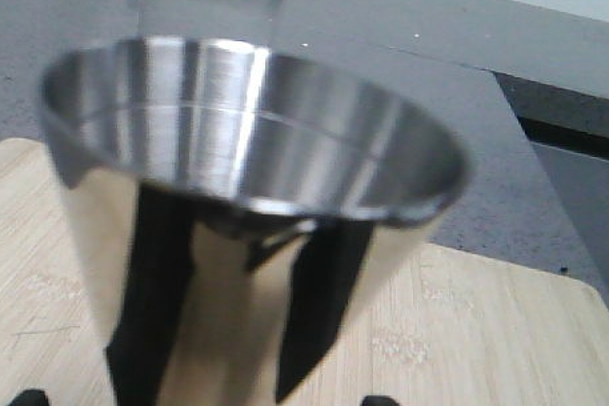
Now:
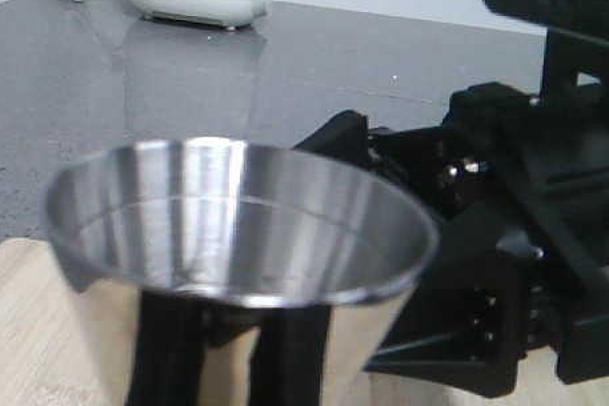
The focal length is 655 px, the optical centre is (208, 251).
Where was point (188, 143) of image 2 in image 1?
moved
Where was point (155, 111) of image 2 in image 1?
hidden
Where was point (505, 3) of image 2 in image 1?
moved
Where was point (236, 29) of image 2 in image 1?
out of view
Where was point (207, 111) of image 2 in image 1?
hidden
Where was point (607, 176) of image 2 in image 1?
out of view
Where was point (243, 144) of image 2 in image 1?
moved
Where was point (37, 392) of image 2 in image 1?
[29, 278]
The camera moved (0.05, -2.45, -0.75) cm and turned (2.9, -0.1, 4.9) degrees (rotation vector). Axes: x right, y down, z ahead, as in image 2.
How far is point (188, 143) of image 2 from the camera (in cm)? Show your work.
In image 1: it moved, so can't triangulate
Depth ≈ 10.8 cm
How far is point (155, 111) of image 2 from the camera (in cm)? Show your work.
In image 1: hidden, so can't triangulate
Depth ≈ 59.7 cm
